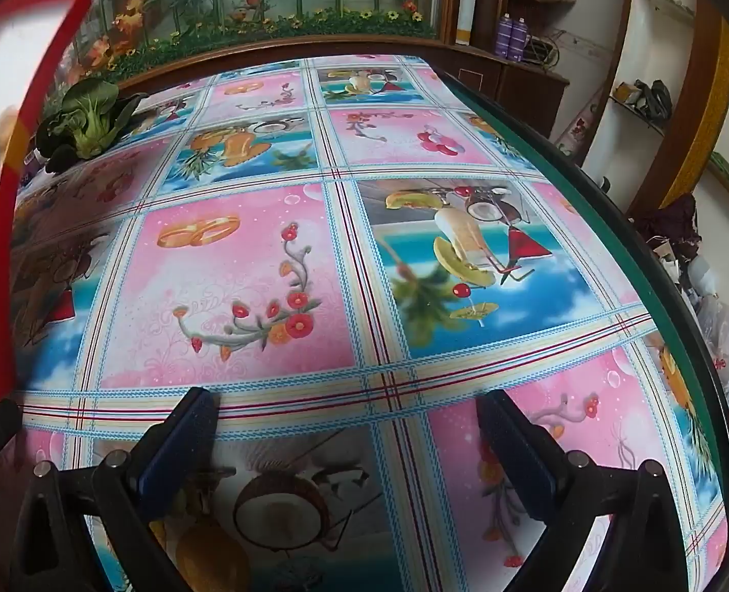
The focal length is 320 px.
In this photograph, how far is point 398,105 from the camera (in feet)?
0.99

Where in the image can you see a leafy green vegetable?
(86, 118)

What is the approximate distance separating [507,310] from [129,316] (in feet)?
0.62

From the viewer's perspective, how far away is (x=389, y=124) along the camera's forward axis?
264 mm

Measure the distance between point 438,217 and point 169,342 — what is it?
0.16 m

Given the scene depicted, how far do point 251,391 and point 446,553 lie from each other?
0.10 m

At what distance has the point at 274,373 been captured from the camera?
0.12 m

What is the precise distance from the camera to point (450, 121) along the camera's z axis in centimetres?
28.5

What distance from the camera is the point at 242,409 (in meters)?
0.11

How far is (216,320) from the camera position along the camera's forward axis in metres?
0.13

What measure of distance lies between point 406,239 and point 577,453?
0.13m

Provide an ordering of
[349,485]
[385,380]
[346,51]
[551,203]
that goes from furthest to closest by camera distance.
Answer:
[346,51]
[551,203]
[385,380]
[349,485]

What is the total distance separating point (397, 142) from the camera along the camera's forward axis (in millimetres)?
240

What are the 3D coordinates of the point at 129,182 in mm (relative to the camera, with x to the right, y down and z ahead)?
(-200, -100, 202)

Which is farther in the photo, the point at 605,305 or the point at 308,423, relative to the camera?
the point at 605,305

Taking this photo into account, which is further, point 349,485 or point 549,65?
point 549,65

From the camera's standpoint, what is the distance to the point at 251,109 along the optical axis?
29.0 cm

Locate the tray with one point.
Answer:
(4,210)

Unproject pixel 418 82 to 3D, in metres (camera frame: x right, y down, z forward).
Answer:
(0.077, -0.288, 0.351)
